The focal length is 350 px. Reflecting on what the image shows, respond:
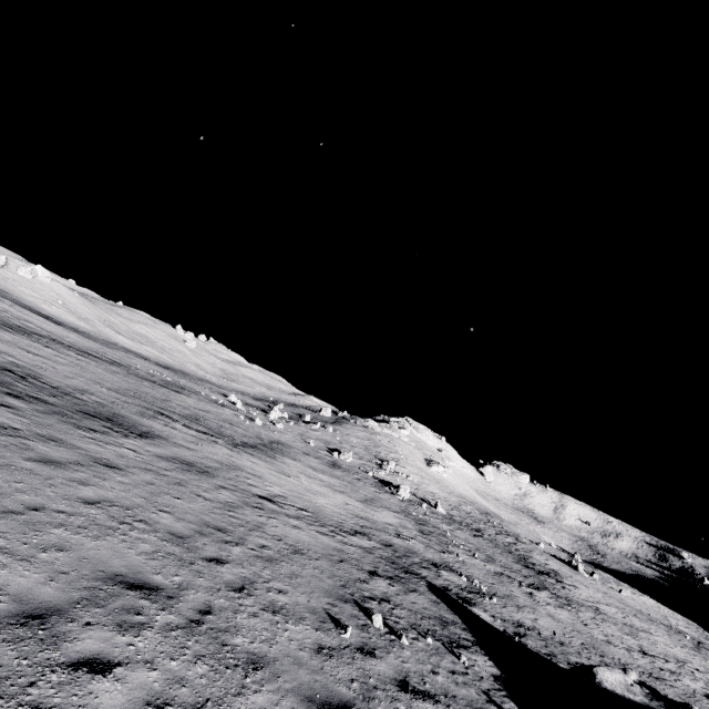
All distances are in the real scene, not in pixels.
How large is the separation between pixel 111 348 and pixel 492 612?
52.7 metres

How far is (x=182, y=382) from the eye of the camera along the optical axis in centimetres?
4769

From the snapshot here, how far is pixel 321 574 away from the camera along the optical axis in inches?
437

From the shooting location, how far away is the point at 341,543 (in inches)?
604

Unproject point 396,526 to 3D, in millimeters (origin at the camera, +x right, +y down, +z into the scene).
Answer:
(2878, 11936, 24562)

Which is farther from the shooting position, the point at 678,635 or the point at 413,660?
the point at 678,635

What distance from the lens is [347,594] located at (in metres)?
10.6

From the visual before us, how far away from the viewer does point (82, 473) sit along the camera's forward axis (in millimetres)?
9719

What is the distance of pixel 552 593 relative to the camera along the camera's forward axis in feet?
88.3

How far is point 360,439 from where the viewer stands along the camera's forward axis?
7744cm

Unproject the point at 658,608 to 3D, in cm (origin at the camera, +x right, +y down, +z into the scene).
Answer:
(4605, 3850, 5369)

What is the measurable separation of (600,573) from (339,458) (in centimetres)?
5189

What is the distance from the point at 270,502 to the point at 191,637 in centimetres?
1006

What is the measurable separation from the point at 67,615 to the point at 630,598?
70692 mm

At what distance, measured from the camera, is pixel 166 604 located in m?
6.47

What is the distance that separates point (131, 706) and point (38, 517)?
4.50m

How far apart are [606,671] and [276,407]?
68763mm

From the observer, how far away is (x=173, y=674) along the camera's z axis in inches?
203

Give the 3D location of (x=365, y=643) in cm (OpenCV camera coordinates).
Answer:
(25, 691, 849)

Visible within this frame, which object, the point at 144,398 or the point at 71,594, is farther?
the point at 144,398

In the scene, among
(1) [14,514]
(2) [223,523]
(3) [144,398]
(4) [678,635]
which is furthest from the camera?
(4) [678,635]

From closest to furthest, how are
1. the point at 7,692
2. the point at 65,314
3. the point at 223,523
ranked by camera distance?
1. the point at 7,692
2. the point at 223,523
3. the point at 65,314

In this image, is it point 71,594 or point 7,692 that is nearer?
point 7,692
